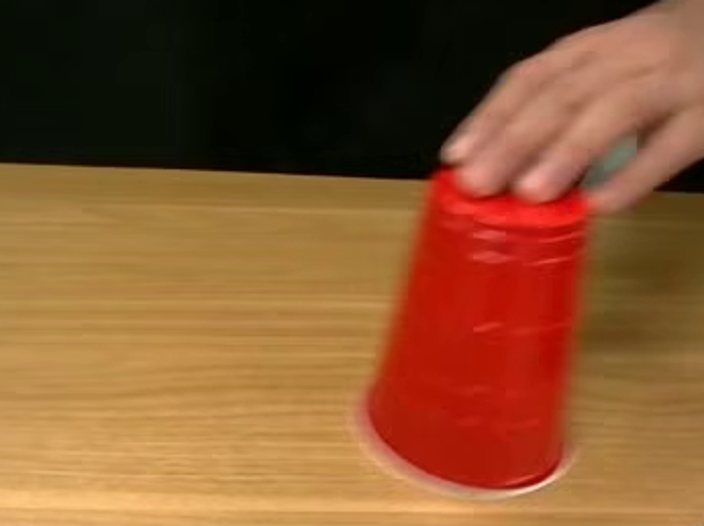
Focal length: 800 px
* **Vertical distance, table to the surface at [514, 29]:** 107 mm
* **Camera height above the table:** 226 mm
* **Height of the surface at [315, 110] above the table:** 30 mm
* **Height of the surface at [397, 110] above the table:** 36 mm
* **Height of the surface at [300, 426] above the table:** 0 mm
